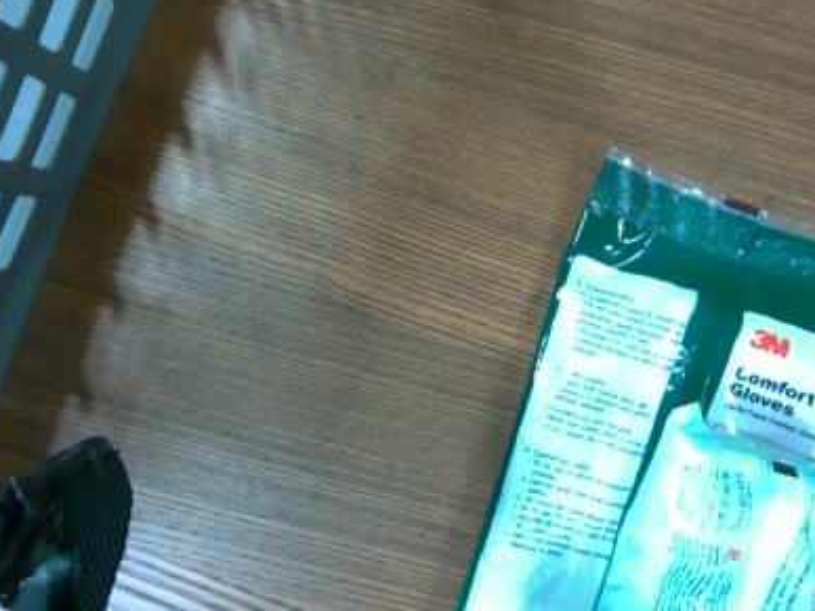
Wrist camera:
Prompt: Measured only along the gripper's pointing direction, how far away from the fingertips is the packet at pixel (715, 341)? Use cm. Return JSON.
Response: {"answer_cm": 15.5}

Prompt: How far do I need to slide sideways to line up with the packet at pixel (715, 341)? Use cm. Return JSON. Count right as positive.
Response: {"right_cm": 9.2}

